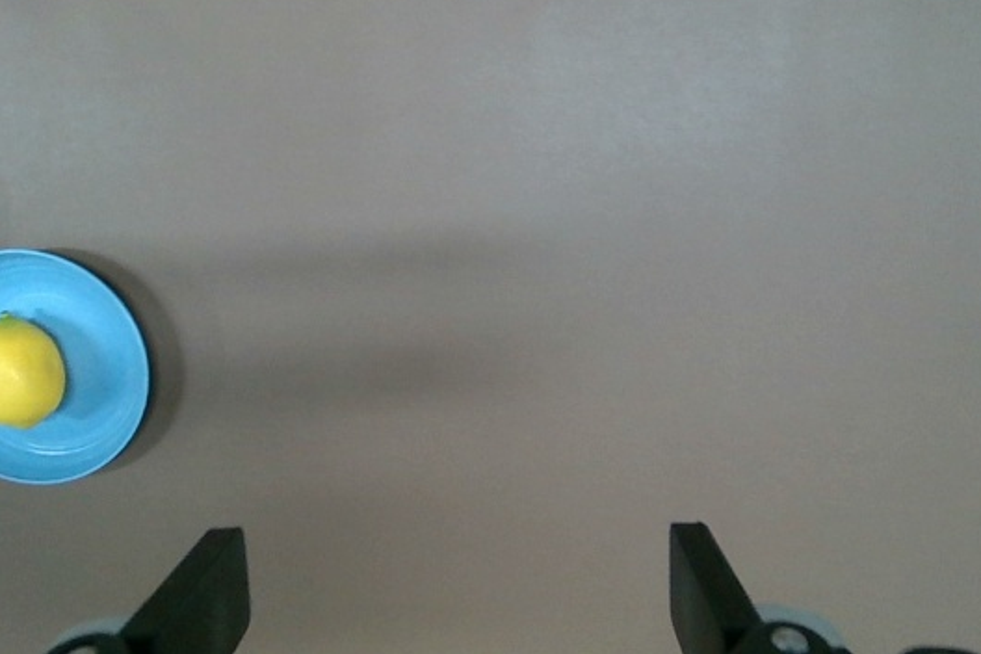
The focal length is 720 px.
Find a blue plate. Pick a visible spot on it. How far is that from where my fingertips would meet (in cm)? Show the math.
Where the fingertips would meet: pixel (460, 534), depth: about 16.4 cm
Blue plate: pixel (34, 287), depth: about 58.7 cm
Ahead = object depth - fingertip depth = 58.7 - 16.4 = 42.3 cm
Right of the fingertips: about -37.9 cm
Down from the fingertips: about -4.8 cm
Straight-line distance = sqrt(ahead^2 + right^2 + down^2) = sqrt(42.3^2 + (-37.9)^2 + (-4.8)^2) = 57.0 cm
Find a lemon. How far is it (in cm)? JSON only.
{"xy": [13, 370], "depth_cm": 54.2}
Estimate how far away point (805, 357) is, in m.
0.589
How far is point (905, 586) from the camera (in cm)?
61.7
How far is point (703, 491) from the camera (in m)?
0.609
